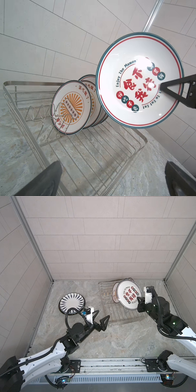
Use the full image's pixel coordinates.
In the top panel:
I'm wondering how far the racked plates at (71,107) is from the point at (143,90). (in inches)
About 10.2 inches.
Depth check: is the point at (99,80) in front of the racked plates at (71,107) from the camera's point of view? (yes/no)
Yes.
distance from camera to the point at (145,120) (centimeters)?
About 25.1 centimeters.
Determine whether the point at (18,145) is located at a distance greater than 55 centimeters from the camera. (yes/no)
No.
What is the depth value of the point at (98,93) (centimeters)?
About 26.7 centimeters.
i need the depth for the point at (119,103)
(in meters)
About 0.275 meters.
